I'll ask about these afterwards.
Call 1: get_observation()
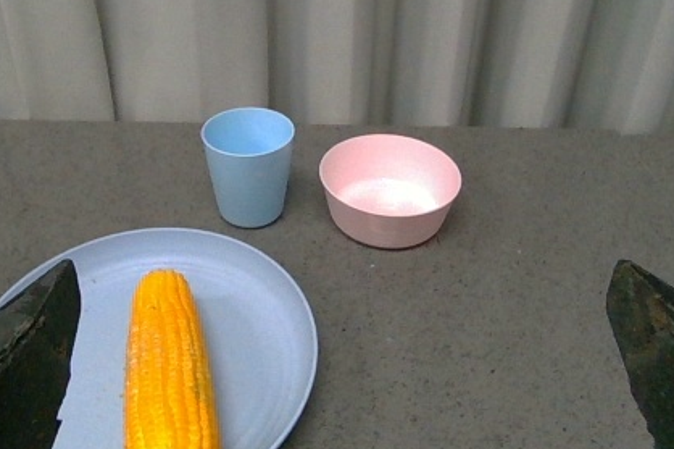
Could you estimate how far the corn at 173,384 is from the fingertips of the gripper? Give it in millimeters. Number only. 292
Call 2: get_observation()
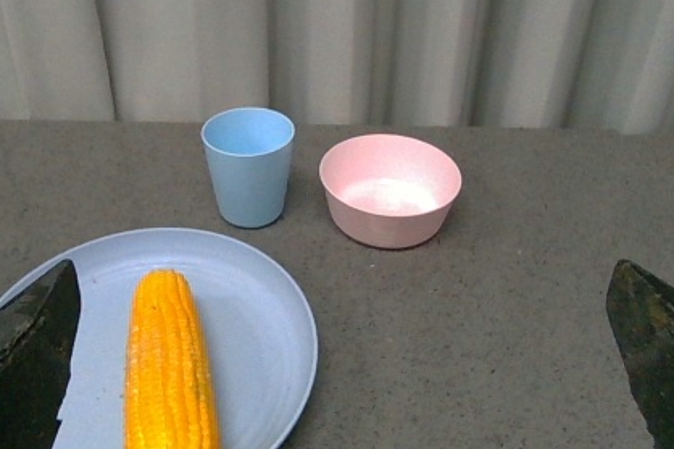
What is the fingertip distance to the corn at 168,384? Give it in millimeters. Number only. 292
